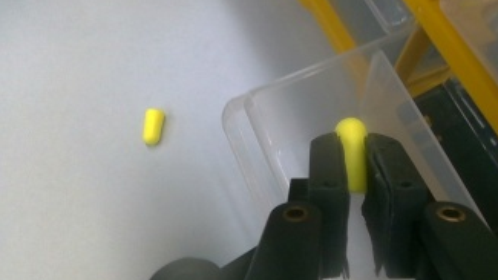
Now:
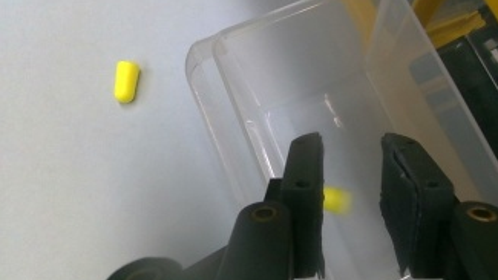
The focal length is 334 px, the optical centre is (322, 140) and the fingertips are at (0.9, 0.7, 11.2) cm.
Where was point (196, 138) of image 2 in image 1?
[213, 175]
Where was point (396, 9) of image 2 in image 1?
[382, 69]
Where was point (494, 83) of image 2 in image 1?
[468, 123]
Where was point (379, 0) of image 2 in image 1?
[369, 63]
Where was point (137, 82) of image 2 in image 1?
[162, 126]
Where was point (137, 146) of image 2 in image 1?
[161, 182]
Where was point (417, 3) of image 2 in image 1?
[398, 65]
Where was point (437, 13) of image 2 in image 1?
[415, 71]
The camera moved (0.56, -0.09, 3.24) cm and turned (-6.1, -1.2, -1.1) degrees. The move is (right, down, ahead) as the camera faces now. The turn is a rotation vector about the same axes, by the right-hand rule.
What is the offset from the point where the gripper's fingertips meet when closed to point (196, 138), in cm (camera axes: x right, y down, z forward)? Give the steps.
In image 1: (213, 175)
Lens distortion: small
Without the rotation = (213, 175) rotated by (6.1, 1.2, 1.1) degrees = (221, 137)
Shift in x = 221 - 196 = 25 px
Pixels from centre = 221 - 322 = -101 px
Depth = (focal length * move right - pixels from centre * move ahead) / shift = (334 * 0.56 - (-101) * 3.24) / 25 = (187.04 - (-327.24)) / 25 = 514.28 / 25 = 20.6 cm
Right of the camera = (x - centre x) * depth / focal length = (196 - 322) * 20.6 / 334 = -7.8 cm
Down from the camera = (y - centre y) * depth / focal length = (138 - 140) * 20.6 / 334 = -0.1 cm
From the fingertips = (right, down, depth) - fingertips = (-7.8, -0.1, 20.6) - (0.9, 0.7, 11.2) = (-8.7, -0.8, 9.4) cm
Would the fingertips close on that exact spot? no
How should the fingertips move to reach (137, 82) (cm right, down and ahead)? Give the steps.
In image 1: (162, 126)
Lens distortion: small
Without the rotation = (162, 126) rotated by (6.1, 1.2, 1.1) degrees = (170, 87)
Shift in x = 170 - 137 = 33 px
Pixels from centre = 170 - 322 = -152 px
Depth = (focal length * move right - pixels from centre * move ahead) / shift = (334 * 0.56 - (-152) * 3.24) / 33 = (187.04 - (-492.48)) / 33 = 679.52 / 33 = 20.6 cm
Right of the camera = (x - centre x) * depth / focal length = (137 - 322) * 20.6 / 334 = -11.4 cm
Down from the camera = (y - centre y) * depth / focal length = (82 - 140) * 20.6 / 334 = -3.6 cm
From the fingertips = (right, down, depth) - fingertips = (-11.4, -3.6, 20.6) - (0.9, 0.7, 11.2) = (-12.3, -4.3, 9.4) cm
Would the fingertips close on that exact spot? no
